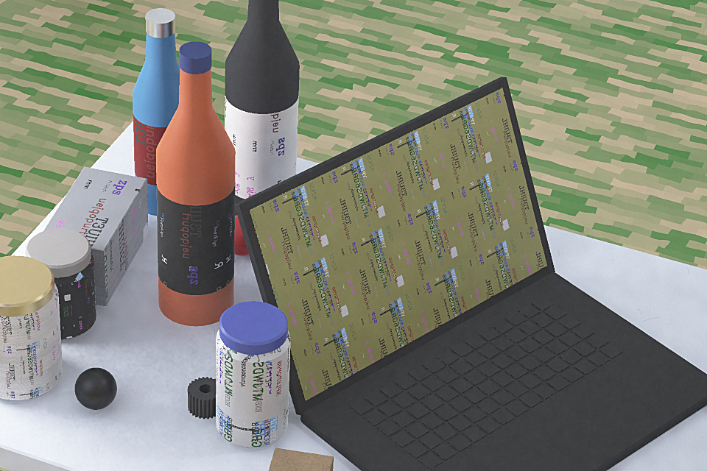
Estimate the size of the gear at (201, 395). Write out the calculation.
Physical size ≈ 3.8 cm
Endpoints: (201, 377), (201, 417)
Size in the image = 417 − 377 = 40 px
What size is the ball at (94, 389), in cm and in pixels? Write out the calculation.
Physical size ≈ 3.8 cm
Endpoints: (81, 403), (110, 374)
Size in the image = √((110 − 81)² + (403 − 374)²) = 41 px
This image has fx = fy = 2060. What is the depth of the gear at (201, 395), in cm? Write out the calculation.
Depth = focal length × physical size / size in the image = 2060 × 3.8 / 40 = 195.7 cm
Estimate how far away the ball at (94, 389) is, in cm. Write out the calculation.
Depth = focal length × physical size / size in the image = 2060 × 3.8 / 41 = 190.9 cm
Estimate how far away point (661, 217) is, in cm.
371.1
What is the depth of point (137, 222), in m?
2.124
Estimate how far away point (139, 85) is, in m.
2.119
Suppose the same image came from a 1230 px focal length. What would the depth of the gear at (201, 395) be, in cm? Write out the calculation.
Depth = focal length × physical size / size in the image = 1230 × 3.8 / 40 = 116.8 cm
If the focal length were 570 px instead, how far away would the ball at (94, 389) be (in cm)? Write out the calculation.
Depth = focal length × physical size / size in the image = 570 × 3.8 / 41 = 52.8 cm
